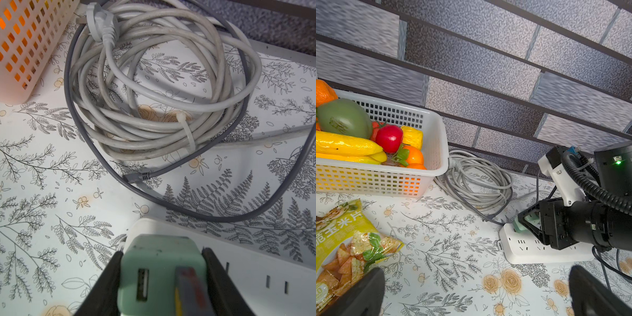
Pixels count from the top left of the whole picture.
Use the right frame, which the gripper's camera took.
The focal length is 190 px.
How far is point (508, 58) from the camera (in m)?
0.486
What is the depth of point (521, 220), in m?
0.359
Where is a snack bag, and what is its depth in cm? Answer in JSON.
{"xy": [330, 247], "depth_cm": 25.9}
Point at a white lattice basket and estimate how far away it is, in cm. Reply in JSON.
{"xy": [324, 178], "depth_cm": 32.7}
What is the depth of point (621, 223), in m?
0.225
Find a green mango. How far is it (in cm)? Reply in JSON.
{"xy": [345, 118], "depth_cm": 37.4}
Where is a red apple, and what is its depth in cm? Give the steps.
Position in the image: (390, 138)
Endpoints: (384, 151), (393, 125)
Span in the image = sqrt((393 - 384)^2 + (151 - 125)^2) = 28 px
True span: about 6.0 cm
Depth = focal length * true span / span in the image = 190 * 6.0 / 28 = 40.7 cm
